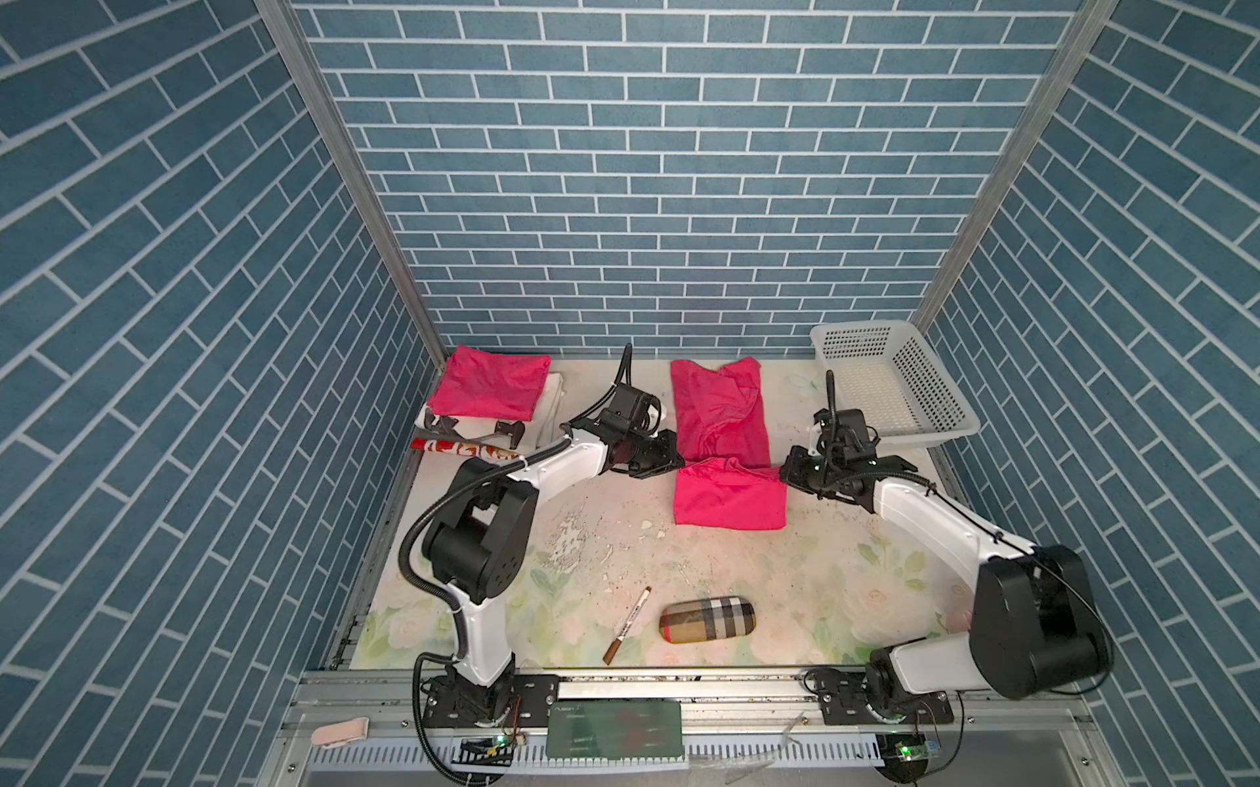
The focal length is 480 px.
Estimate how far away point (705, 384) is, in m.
1.148
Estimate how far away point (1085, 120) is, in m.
0.755
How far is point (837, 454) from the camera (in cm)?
71.0
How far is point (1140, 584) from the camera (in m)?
0.664
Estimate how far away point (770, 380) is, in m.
1.219
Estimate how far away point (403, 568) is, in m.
0.466
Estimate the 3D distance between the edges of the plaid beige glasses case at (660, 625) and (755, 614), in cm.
16.2
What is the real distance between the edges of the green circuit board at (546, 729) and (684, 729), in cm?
20.2
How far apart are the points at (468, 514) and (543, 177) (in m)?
0.657
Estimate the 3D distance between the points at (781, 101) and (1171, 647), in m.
0.958
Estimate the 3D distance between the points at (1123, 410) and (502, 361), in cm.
110.7
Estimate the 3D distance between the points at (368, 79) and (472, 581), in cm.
81.3
